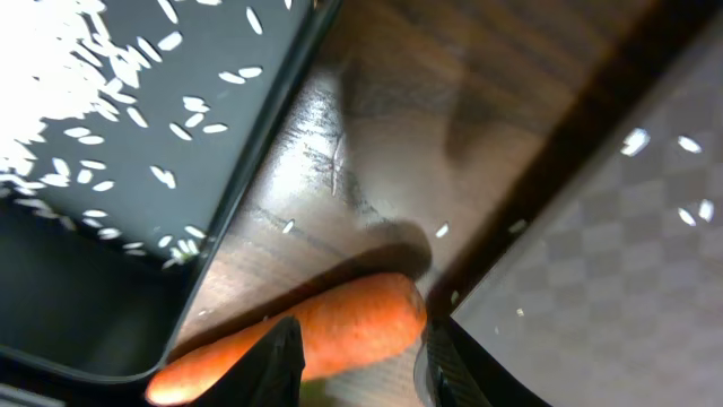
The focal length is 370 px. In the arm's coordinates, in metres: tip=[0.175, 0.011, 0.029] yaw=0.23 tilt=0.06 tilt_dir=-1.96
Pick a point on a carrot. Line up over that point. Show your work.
Carrot: pixel (363, 321)
Spot straight below the gripper: (366, 241)
Gap right in the picture ~ 0.000 m
Gap up in the picture ~ -0.016 m
Picture right, in the arm's axes = (cos(yaw), sin(yaw)) = (cos(0.23), sin(0.23)) = (0.974, 0.228)
Picture up, in the arm's axes = (-sin(yaw), cos(yaw)) = (-0.228, 0.974)
Move = gap right * picture right + gap up * picture up = 0.000 * (0.974, 0.228) + (-0.016) * (-0.228, 0.974) = (0.004, -0.016) m
Goal = tip + move = (0.175, 0.011) + (0.004, -0.016) = (0.179, -0.005) m
Length of the move = sqrt(0.004**2 + (-0.016)**2) = 0.016 m
Lined up to begin with (within 0.02 m)? 0.016 < 0.02, so yes
